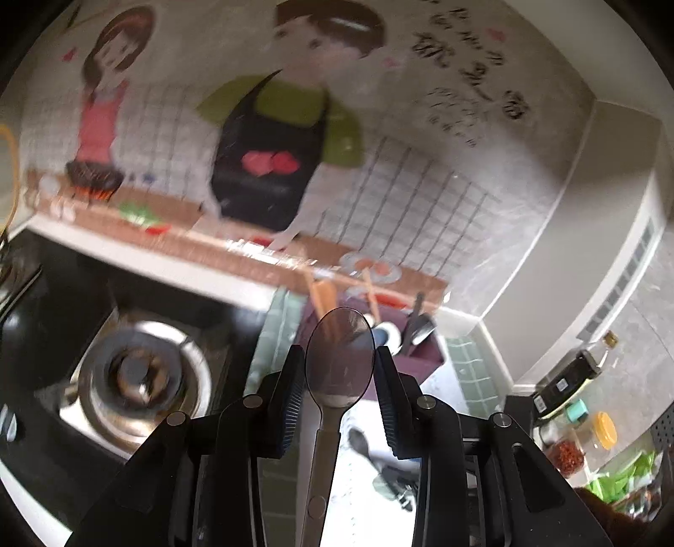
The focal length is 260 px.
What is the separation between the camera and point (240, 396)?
27.0cm

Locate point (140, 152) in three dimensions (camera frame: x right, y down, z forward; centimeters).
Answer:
(-34.3, -22.8, 30.7)

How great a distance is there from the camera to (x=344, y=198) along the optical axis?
388 millimetres

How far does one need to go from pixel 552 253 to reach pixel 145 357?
67.9 centimetres

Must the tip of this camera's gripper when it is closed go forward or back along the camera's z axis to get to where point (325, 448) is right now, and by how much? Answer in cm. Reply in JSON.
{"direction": "back", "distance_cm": 4.0}

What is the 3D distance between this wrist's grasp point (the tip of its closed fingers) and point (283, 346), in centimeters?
24.6

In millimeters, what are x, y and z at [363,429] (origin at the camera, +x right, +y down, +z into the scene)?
(33, 192, 302)

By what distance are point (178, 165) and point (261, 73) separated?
0.198 metres

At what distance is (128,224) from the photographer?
369 millimetres

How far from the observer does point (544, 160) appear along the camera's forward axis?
13.04 inches

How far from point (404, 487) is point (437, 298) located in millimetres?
364

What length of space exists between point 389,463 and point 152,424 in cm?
28.4

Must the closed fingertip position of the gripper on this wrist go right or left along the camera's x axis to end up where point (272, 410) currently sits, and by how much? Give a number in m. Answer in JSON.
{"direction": "left", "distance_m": 0.021}

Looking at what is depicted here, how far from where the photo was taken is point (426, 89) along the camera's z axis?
0.283m

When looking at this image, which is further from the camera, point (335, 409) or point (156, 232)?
point (156, 232)

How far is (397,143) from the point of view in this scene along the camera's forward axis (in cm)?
33.7

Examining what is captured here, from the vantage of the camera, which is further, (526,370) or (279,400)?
(526,370)

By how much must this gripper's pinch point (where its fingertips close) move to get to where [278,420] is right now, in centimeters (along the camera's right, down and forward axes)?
(-1.9, 0.8, -5.8)

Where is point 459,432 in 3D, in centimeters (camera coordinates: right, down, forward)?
(3.6, 4.4, 6.2)

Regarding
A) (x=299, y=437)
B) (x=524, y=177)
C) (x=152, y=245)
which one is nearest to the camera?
(x=299, y=437)

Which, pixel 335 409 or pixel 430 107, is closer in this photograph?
pixel 335 409

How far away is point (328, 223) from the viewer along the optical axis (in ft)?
1.349

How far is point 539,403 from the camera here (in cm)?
37.1

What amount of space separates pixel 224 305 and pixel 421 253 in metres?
0.347

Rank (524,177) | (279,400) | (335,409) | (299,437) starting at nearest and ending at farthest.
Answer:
(279,400)
(335,409)
(299,437)
(524,177)

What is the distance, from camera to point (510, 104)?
0.915ft

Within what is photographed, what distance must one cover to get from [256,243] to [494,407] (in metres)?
0.538
